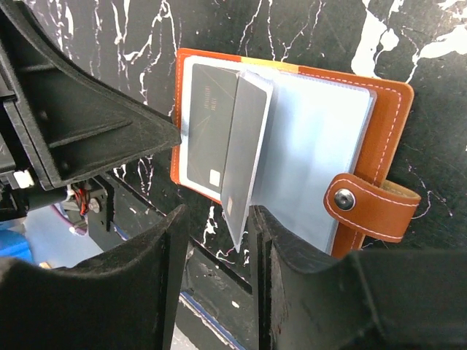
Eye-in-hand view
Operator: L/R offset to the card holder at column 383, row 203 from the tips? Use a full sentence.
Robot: Compared with the fingertips, the card holder at column 383, row 203 sits off to the side by 0.068 m right.
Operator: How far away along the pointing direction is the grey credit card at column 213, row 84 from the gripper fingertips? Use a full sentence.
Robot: The approach depth from the fingertips to the grey credit card at column 213, row 84 is about 0.081 m.
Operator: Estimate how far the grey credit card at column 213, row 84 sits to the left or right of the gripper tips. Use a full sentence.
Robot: The off-center distance of the grey credit card at column 213, row 84 from the gripper centerline is 0.004 m left.
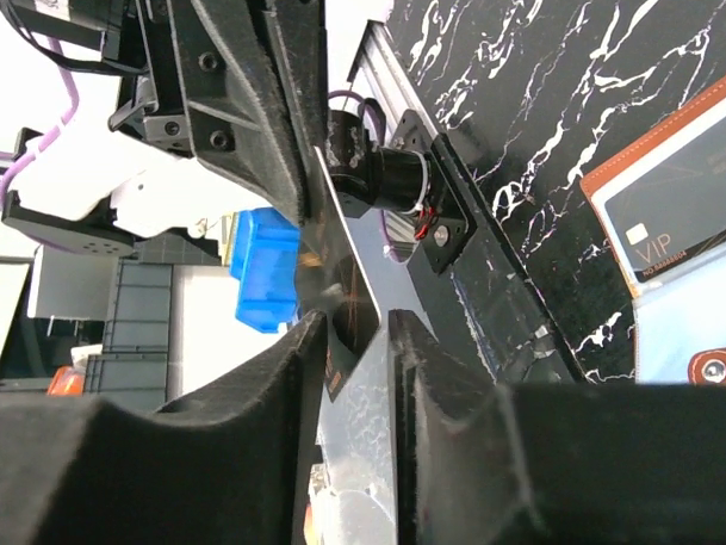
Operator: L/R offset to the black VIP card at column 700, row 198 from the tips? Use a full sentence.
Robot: Compared with the fingertips, the black VIP card at column 700, row 198 sits off to the side by 0.166 m right.
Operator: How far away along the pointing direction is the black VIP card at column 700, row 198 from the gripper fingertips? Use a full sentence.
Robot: The approach depth from the fingertips to the black VIP card at column 700, row 198 is about 0.085 m.
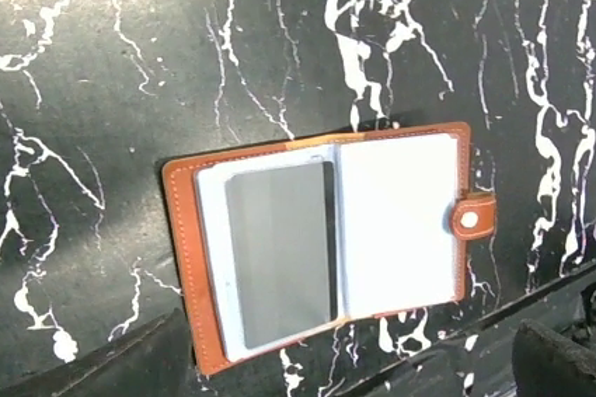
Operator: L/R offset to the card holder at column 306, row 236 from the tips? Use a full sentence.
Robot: Compared with the fingertips, the card holder sits off to the side by 0.022 m left.
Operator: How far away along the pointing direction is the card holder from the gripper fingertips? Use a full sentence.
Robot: The approach depth from the fingertips to the card holder is about 0.097 m.
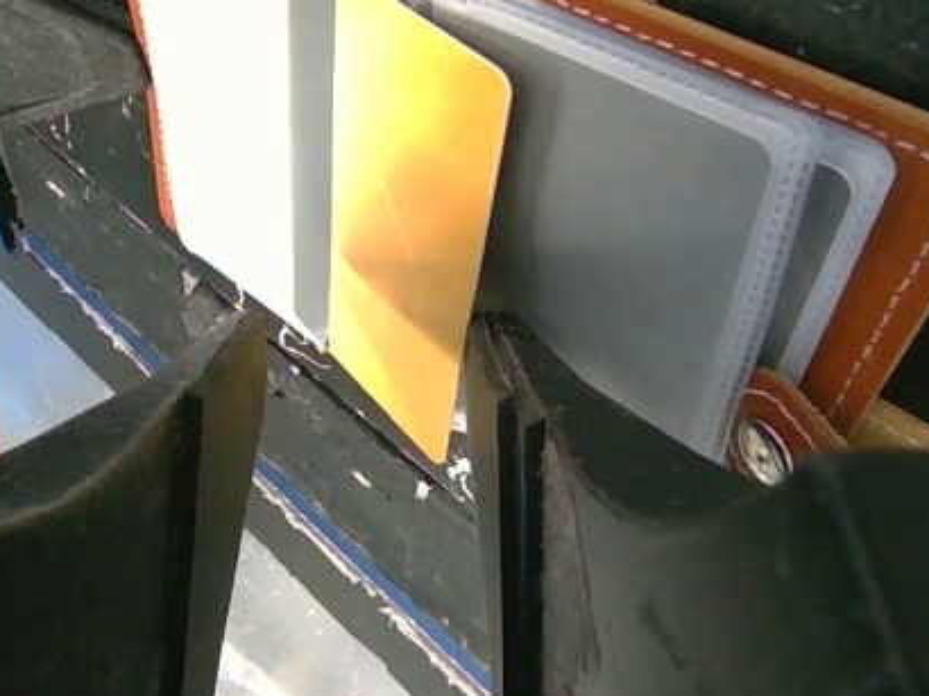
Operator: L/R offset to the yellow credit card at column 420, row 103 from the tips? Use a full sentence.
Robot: Compared with the fingertips, the yellow credit card sits off to the side by 0.009 m right.
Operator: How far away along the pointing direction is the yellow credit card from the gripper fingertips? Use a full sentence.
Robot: The approach depth from the fingertips to the yellow credit card is about 0.013 m.
